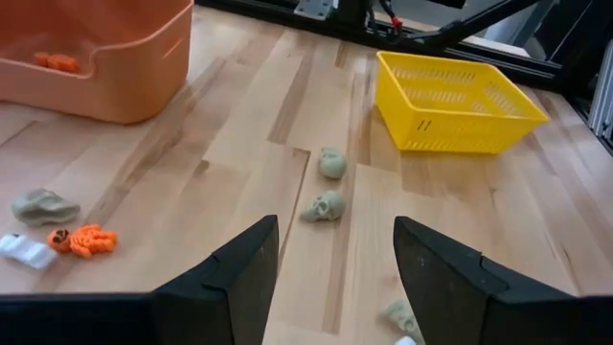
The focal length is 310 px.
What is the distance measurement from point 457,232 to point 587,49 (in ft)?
1.330

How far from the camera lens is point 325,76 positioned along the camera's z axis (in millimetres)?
394

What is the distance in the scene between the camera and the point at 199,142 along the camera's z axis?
0.274 m

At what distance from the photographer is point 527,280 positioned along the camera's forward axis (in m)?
0.063

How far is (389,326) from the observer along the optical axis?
0.625 ft

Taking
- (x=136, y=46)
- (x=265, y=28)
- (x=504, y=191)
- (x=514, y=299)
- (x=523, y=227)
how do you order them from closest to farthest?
(x=514, y=299)
(x=136, y=46)
(x=523, y=227)
(x=504, y=191)
(x=265, y=28)

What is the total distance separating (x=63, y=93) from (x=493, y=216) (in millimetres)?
372

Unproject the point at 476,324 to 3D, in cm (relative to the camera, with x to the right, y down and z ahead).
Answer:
(3.4, 3.0, 6.2)

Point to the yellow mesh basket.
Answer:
(458, 106)

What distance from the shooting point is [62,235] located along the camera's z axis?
18.3cm

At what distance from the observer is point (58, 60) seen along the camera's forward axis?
11.78 inches

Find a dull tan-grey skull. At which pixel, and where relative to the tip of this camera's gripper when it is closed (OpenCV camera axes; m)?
(322,207), offset (0.000, 0.005, 0.123)

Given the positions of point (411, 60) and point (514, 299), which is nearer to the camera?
point (514, 299)

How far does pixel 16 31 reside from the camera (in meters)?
0.318

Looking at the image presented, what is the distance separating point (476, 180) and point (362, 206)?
0.131 m

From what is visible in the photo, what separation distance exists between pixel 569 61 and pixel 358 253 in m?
0.487

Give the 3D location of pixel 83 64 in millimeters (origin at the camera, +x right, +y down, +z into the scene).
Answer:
(-233, -114, 318)

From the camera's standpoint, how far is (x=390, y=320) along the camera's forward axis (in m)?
0.193

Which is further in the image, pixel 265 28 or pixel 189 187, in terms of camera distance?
pixel 265 28
